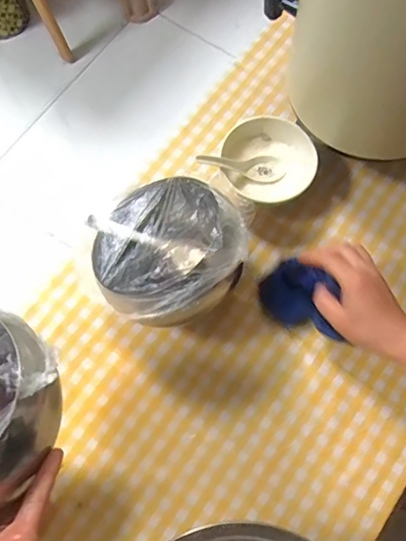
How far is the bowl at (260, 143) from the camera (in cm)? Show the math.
Edge pixels: (220, 155), (318, 155)
Real size parallel to the image plane ≈ 12.8 cm
Size in pixels = 318 - 220 = 98 px
Focal length ≈ 510 px
Depth = focal length × real size / size in pixels = 510 × 12.8 / 98 = 66.6 cm
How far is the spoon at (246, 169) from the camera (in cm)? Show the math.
Edge pixels: (196, 161), (281, 162)
Real size parallel to the image plane ≈ 10.8 cm
Size in pixels = √((281 - 196)² + (162 - 161)²) = 85 px
Depth = focal length × real size / size in pixels = 510 × 10.8 / 85 = 64.8 cm
